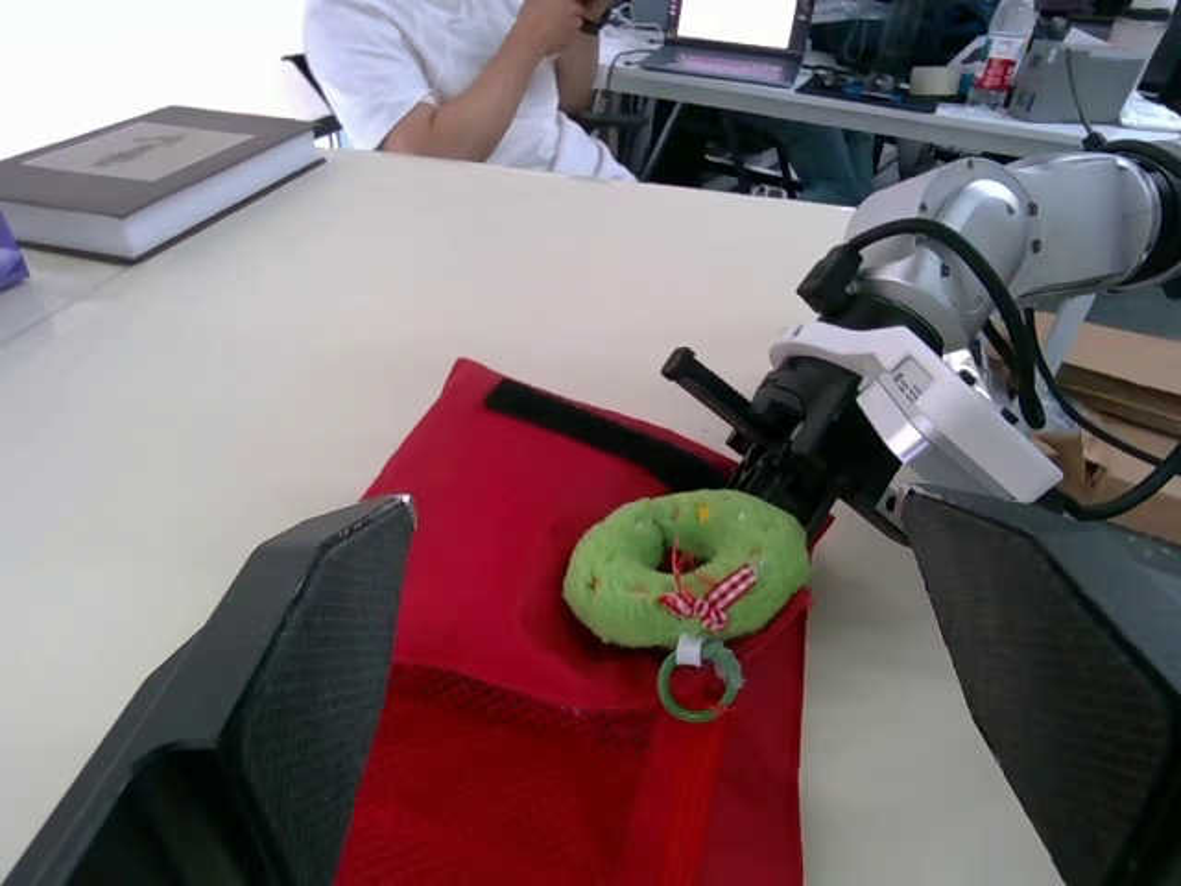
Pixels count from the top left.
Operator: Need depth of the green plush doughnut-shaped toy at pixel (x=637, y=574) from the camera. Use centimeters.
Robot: 20.6
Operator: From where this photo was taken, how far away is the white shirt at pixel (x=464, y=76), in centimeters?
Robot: 104.6
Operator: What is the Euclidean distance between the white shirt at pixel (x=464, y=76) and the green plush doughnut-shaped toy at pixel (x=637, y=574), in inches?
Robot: 41.0
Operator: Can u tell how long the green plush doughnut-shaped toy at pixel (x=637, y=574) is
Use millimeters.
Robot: 72
